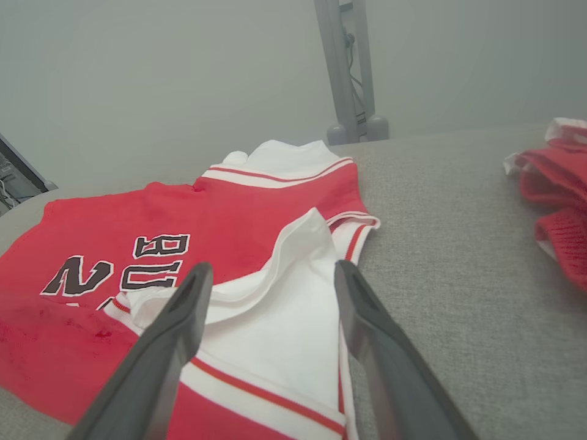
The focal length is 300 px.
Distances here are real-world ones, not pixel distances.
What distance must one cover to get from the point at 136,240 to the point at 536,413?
0.930ft

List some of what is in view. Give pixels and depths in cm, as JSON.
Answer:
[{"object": "white sleeve", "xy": [274, 305], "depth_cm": 16.7}]

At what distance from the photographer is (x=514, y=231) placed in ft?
0.594

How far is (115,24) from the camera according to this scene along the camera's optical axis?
531mm

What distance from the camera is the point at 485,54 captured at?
1.564 ft

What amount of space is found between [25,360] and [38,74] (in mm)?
730

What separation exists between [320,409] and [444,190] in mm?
170

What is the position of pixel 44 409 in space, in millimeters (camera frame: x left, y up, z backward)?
(153, -117, -168)

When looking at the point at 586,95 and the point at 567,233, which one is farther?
the point at 586,95

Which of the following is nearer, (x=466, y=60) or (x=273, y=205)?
(x=273, y=205)

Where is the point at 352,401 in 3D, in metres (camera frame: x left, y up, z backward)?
(-0.025, -0.079, -0.133)

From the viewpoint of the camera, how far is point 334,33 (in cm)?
49.8

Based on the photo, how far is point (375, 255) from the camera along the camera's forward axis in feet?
0.636

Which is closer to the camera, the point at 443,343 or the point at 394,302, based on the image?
the point at 443,343

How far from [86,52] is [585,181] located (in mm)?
780

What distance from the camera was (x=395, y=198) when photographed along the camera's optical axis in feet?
0.757

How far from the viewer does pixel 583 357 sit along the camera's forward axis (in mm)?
127

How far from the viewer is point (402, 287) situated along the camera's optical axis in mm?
172
